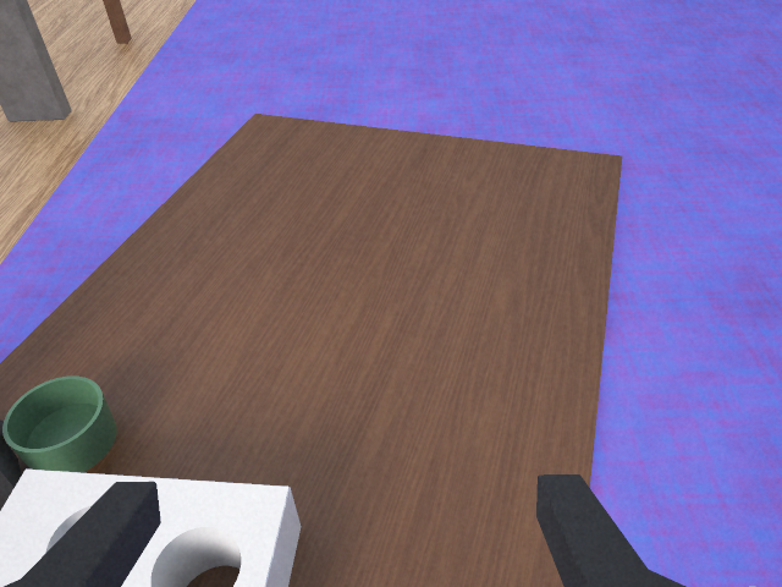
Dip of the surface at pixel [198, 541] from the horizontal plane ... 90 degrees
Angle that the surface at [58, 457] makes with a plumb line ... 3 degrees
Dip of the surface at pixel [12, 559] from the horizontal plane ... 0 degrees
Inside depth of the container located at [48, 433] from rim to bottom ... 20 millimetres
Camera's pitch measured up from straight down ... 48 degrees
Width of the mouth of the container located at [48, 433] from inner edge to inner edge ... 45 millimetres
